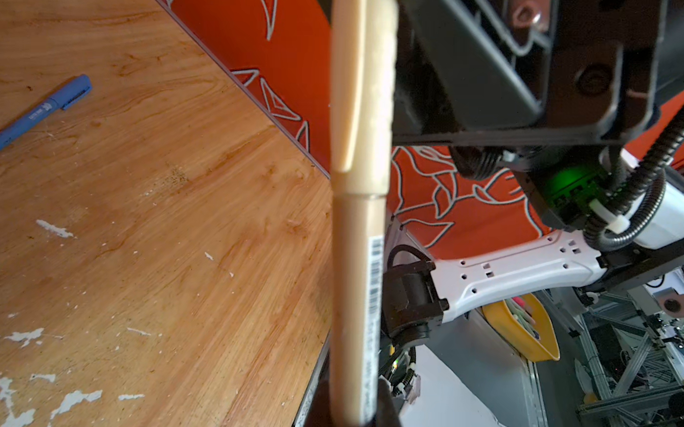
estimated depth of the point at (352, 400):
0.077 m
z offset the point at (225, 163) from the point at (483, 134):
0.386 m
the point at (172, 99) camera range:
0.483 m
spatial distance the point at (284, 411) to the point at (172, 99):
0.418 m
